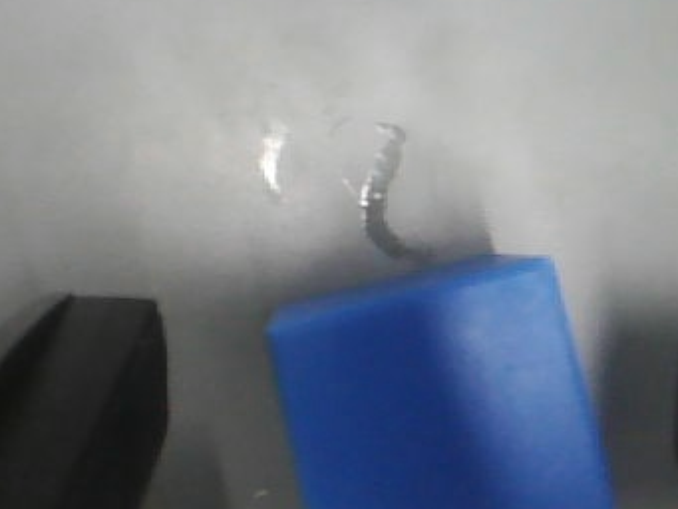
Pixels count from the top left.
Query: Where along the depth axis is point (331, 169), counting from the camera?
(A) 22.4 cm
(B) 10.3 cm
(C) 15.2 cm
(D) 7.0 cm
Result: C
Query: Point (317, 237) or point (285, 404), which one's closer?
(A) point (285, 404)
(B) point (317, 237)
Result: A
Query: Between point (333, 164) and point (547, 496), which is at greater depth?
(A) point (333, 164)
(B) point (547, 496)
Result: A
